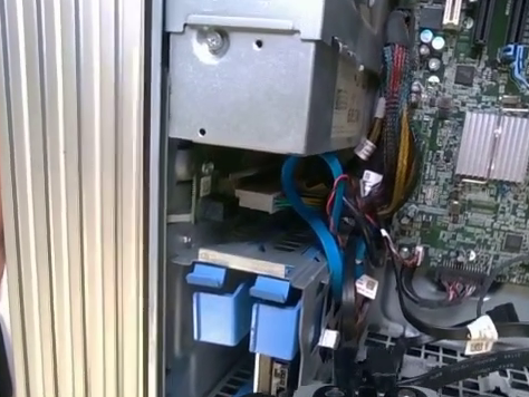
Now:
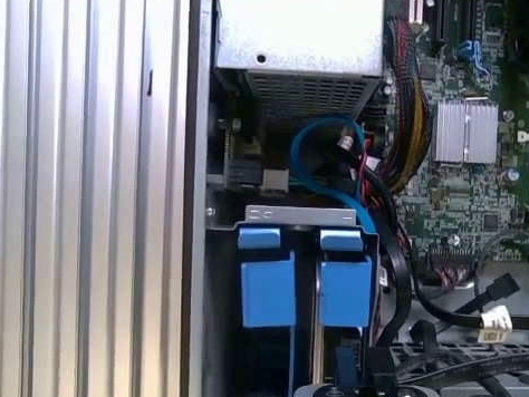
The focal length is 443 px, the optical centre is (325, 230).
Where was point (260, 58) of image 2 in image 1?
[202, 131]
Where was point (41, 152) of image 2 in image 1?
[122, 130]
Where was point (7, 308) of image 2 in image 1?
[102, 251]
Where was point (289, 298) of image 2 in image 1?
[230, 325]
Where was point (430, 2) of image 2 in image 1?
out of view
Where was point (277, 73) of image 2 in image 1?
[216, 143]
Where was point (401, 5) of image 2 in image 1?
out of view
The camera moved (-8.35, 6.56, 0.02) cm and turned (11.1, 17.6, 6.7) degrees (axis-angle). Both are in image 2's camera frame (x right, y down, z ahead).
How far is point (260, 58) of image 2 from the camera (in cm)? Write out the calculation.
Match in image 1: (202, 131)
Lens distortion: small
Corrected for the turn = (202, 131) rotated by (-11.1, -17.6, -6.7) degrees = (34, 236)
Parallax in x = 34 − 260 = -226 px
Pixels from centre = 34 − 325 = -291 px
Depth = (focal length × move right − pixels from centre × move ahead) / parallax = (443 × (-8.35) − (-291) × 0.02) / (-226) = (-3699.05 − (-5.82)) / (-226) = -3693.23 / (-226) = 16.3 cm
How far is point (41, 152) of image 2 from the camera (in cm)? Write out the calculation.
Match in image 1: (122, 130)
Lens distortion: small
Corrected for the turn = (122, 130) rotated by (-11.1, -17.6, -6.7) degrees = (-77, 244)
Parallax in x = -77 − 41 = -118 px
Pixels from centre = -77 − 325 = -402 px
Depth = (focal length × move right − pixels from centre × move ahead) / parallax = (443 × (-8.35) − (-402) × 0.02) / (-118) = (-3699.05 − (-8.04)) / (-118) = -3691.01 / (-118) = 31.3 cm
